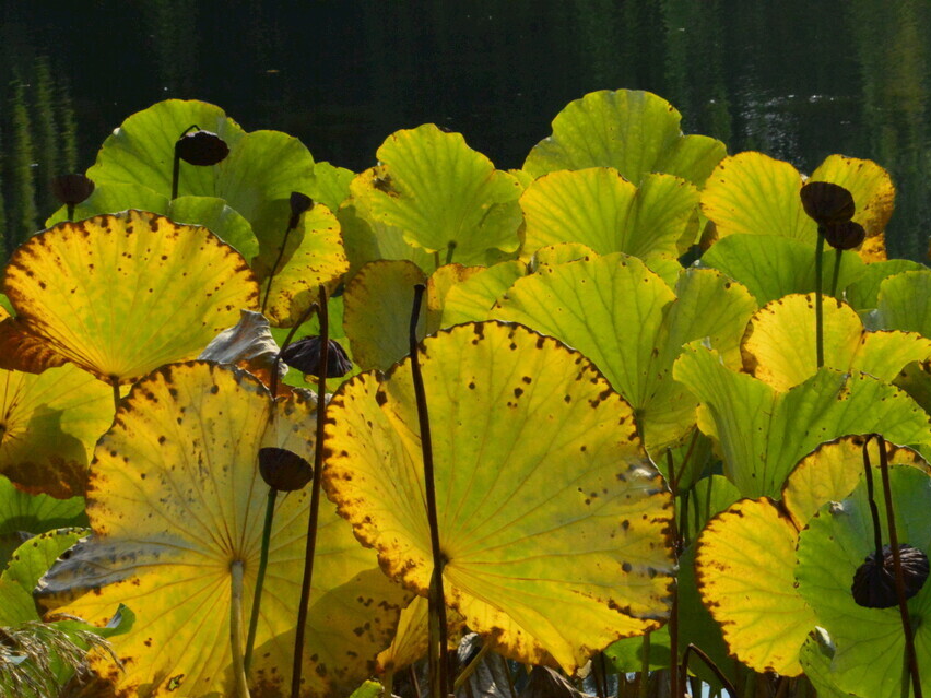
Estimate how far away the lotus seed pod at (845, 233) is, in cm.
678.9
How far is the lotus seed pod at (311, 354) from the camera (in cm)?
647.8
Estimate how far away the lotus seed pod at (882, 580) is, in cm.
607.0
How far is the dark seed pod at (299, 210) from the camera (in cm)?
724.6
